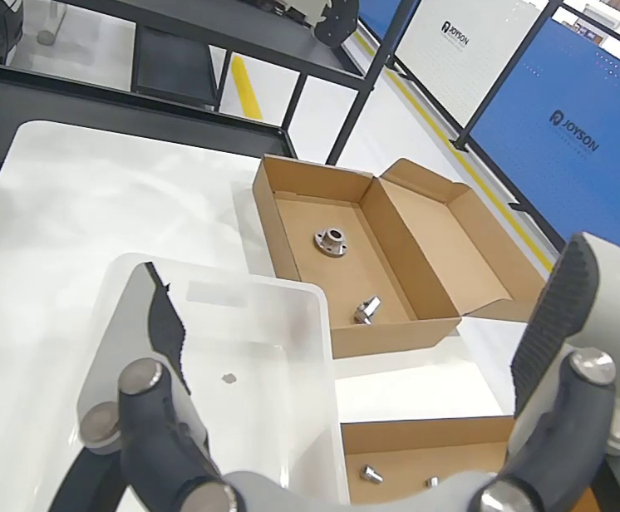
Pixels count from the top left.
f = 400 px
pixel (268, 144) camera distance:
101.4 cm
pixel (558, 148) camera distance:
185.0 cm
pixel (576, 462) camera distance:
6.0 cm
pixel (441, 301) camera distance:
52.9 cm
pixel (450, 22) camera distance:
252.3 cm
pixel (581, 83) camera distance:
173.3 cm
